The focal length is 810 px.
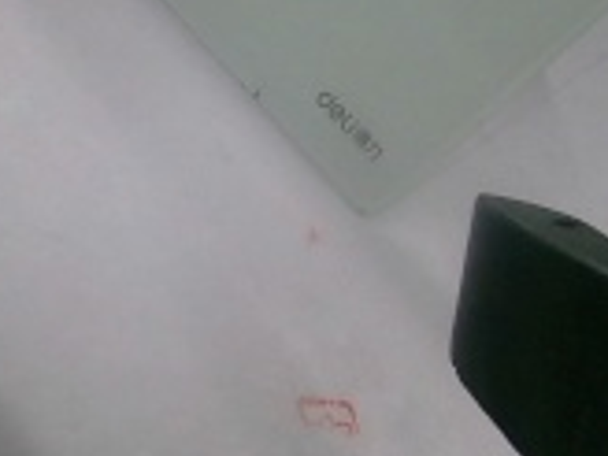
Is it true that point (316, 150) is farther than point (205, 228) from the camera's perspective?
Yes

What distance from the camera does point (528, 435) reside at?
0.099m

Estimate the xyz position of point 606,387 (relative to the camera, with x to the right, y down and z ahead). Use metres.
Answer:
(0.029, 0.016, 0.087)

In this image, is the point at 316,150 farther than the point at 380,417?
Yes

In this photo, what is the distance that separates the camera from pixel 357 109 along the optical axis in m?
0.208

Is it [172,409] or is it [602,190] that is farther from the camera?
[602,190]

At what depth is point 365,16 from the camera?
0.204 metres

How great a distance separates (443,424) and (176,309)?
0.213 ft

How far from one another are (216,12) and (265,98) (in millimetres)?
27

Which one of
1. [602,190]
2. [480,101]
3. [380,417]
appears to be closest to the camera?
[380,417]

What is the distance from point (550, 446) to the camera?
0.096 meters

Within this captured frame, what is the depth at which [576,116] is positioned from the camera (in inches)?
12.01

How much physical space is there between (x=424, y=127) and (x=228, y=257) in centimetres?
5.9

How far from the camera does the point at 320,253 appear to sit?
19.6 cm

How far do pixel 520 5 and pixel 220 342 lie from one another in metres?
0.101

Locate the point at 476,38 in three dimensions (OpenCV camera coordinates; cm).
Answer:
(3.8, -4.4, 19.7)

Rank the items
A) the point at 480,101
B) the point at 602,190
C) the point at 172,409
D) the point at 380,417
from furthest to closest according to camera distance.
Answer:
the point at 602,190
the point at 480,101
the point at 380,417
the point at 172,409

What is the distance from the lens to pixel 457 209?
9.28 inches

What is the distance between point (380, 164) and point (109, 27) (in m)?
0.077

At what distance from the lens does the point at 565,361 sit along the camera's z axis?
0.304ft

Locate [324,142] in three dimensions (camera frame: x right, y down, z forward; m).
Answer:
(0.004, -0.022, 0.211)

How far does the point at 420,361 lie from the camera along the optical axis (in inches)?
7.60

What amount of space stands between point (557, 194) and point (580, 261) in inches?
7.23
